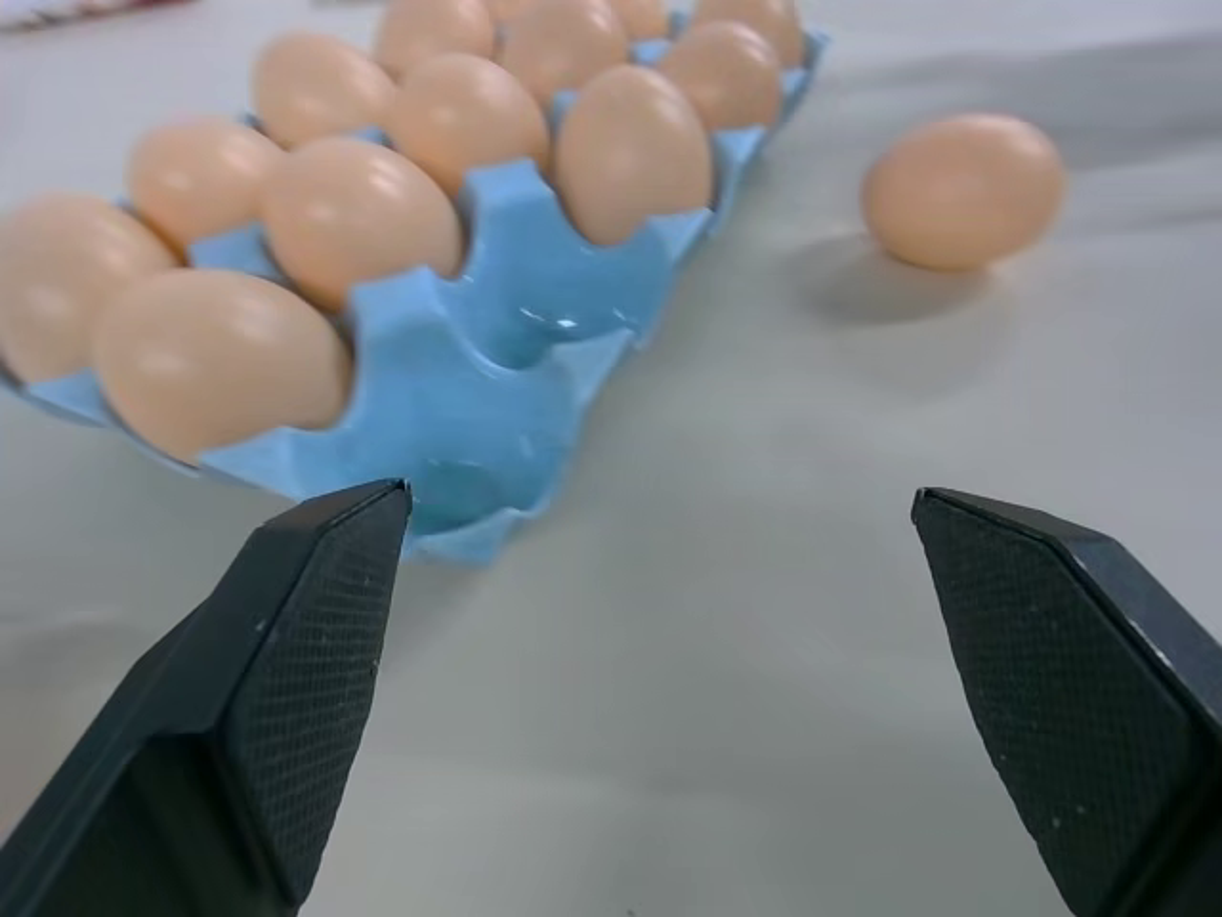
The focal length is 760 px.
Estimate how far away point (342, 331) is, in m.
0.154
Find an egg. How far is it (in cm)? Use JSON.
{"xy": [634, 157], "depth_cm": 17.4}
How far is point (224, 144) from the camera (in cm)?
17.0
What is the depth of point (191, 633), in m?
0.063
